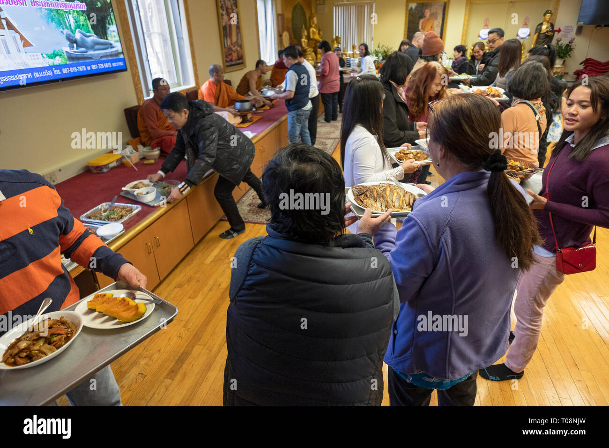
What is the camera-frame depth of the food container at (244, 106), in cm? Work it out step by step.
Opposite edges: (233, 106), (253, 105)
True size parallel to the image plane ~ 27.0 cm
Size in the image = sqrt((253 - 233)**2 + (106 - 105)**2) = 20 px
Focal length ~ 350 px
Depth = focal length * true size / size in the image = 350 * 27.0 / 20 = 472.5 cm
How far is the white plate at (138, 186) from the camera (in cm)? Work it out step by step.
Opposite edges: (121, 189), (149, 181)
True size parallel to the image plane ~ 23.1 cm
Size in the image = sqrt((149 - 121)**2 + (189 - 181)**2) = 29 px
Depth = focal length * true size / size in the image = 350 * 23.1 / 29 = 278.8 cm
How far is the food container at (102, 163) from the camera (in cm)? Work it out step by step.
Opposite edges: (89, 170), (121, 155)
True size parallel to the image plane ~ 31.9 cm
Size in the image = sqrt((121 - 89)**2 + (170 - 155)**2) = 35 px
Depth = focal length * true size / size in the image = 350 * 31.9 / 35 = 319.0 cm
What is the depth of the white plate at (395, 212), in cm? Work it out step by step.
Opposite edges: (346, 199), (426, 195)
True size parallel to the image plane ~ 38.1 cm
Size in the image = sqrt((426 - 346)**2 + (199 - 195)**2) = 80 px
Depth = focal length * true size / size in the image = 350 * 38.1 / 80 = 166.7 cm
